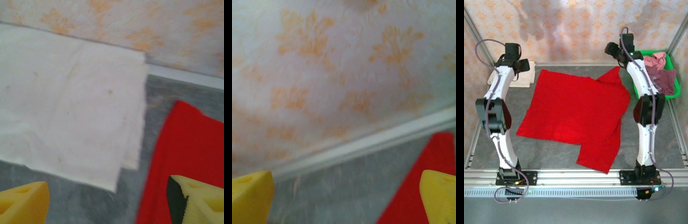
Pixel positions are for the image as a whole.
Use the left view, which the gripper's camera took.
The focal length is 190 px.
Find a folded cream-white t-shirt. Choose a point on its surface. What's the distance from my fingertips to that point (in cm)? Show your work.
Where the fingertips would meet: at (107, 185), depth ≈ 9.4 cm
Folded cream-white t-shirt: at (54, 105), depth ≈ 28.5 cm
Ahead = object depth − fingertip depth = 28.5 − 9.4 = 19.1 cm
Right of the fingertips ≈ -7.7 cm
Down from the fingertips ≈ -5.0 cm
Total distance = √(ahead² + right² + down²) = √(19.1² + (-7.7)² + (-5.0)²) = 21.2 cm
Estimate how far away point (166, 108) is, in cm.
29.8
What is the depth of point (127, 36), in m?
0.30
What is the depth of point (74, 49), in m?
0.32
